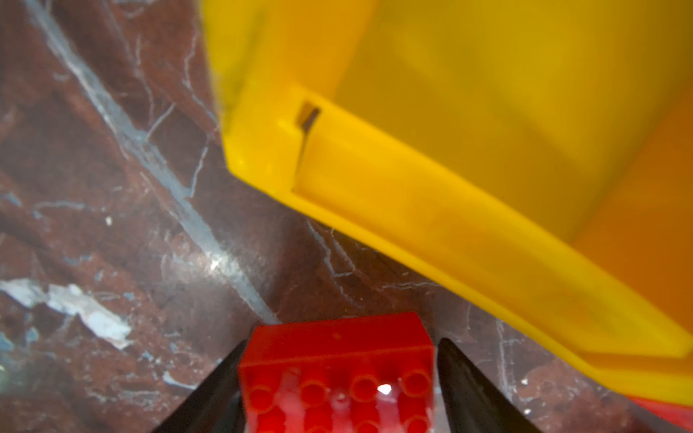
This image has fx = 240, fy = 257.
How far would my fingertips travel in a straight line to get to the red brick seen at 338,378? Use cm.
1.9
